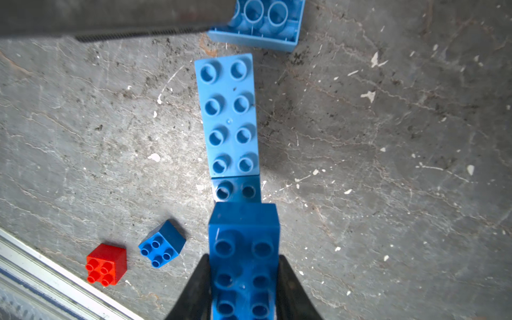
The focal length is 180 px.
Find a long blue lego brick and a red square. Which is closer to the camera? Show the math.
Long blue lego brick: at (244, 228), depth ≈ 8.0 cm
Red square: at (105, 266), depth ≈ 19.2 cm
Depths: 8.0 < 19.2
Closer to the camera: long blue lego brick
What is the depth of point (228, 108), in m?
0.102
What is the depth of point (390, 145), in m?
0.157
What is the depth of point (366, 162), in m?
0.163
